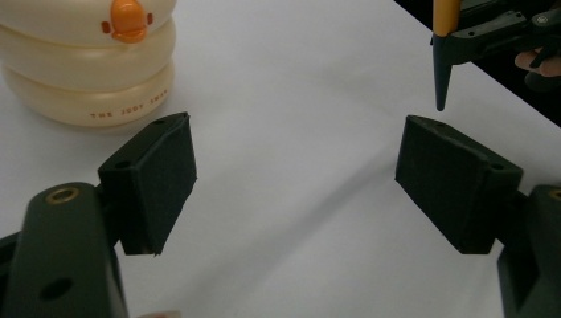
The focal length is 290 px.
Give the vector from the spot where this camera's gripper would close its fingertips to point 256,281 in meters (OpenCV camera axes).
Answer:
(-0.020, 0.079, 0.067)

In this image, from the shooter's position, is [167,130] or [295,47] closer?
[167,130]

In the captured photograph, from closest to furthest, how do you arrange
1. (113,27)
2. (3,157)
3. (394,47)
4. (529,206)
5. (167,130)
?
(529,206)
(167,130)
(113,27)
(3,157)
(394,47)

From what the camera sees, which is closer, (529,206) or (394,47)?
(529,206)

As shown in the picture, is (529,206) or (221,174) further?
(221,174)

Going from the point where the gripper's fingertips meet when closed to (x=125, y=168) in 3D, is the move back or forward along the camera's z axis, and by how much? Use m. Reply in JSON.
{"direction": "back", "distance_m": 0.038}

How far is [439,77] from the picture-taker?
0.691 feet

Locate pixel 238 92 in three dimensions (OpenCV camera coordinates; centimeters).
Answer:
(-3.8, -6.1, 26.2)

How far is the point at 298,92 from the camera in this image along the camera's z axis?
0.944 ft

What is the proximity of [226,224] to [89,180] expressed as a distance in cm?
8.9

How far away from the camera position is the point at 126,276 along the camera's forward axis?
0.155 metres

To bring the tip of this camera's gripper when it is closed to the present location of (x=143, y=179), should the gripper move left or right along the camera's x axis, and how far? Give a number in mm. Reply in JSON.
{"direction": "left", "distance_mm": 40}

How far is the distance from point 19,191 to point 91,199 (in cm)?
14.1

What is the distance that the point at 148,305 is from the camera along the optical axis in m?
0.151

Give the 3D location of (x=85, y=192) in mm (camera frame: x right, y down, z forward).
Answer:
(-48, 8, 70)

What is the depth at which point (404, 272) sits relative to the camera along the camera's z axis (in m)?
0.211

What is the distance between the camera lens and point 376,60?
37.2 cm

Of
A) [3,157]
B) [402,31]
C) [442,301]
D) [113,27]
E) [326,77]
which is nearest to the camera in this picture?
[113,27]

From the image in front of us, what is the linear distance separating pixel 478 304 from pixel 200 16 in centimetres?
36.6

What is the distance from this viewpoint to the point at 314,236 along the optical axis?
20.4 centimetres

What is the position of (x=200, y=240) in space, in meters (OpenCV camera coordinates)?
(-0.050, 0.050, 0.178)

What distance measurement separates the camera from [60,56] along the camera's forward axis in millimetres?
145

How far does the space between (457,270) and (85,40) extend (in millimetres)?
290

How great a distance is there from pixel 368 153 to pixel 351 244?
96mm

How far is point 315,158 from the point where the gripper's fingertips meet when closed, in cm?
14.0

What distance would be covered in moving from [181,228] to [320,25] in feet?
1.046

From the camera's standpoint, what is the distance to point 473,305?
21.3cm
